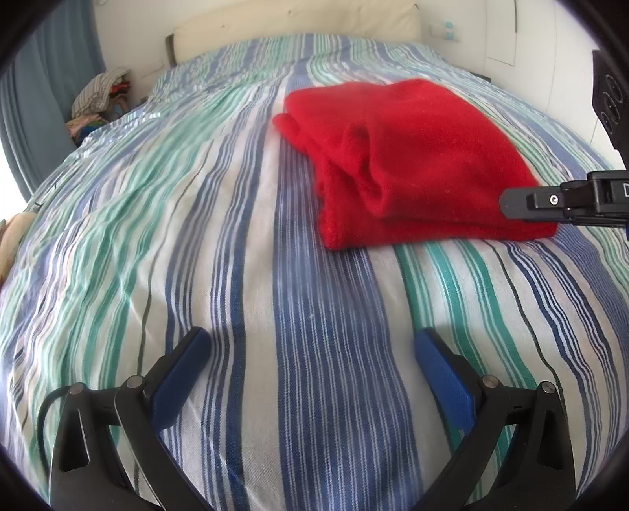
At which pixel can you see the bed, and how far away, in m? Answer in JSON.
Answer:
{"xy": [197, 244], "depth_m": 0.125}

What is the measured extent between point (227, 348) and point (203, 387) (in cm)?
2.1

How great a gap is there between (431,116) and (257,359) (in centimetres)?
18.5

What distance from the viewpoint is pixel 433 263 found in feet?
0.363

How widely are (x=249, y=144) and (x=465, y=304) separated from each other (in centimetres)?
21.0

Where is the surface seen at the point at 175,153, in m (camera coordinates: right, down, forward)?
(-0.151, -0.119, 0.217)

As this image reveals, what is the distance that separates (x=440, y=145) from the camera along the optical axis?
0.120 metres

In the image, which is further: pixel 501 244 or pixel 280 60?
pixel 280 60

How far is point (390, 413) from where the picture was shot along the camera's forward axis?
0.075 m

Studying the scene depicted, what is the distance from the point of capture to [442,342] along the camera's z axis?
0.081 meters

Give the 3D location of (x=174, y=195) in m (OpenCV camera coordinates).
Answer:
(-0.107, -0.051, 0.162)

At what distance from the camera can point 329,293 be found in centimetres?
10.5

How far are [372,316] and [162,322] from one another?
0.096m

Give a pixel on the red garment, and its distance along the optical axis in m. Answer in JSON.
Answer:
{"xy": [413, 157], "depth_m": 0.113}

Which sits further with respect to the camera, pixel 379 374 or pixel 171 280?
pixel 171 280

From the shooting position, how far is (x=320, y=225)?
126 mm

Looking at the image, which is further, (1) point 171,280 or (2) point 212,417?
(1) point 171,280

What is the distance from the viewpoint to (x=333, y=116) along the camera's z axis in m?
0.153

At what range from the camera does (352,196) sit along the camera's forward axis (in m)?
0.123
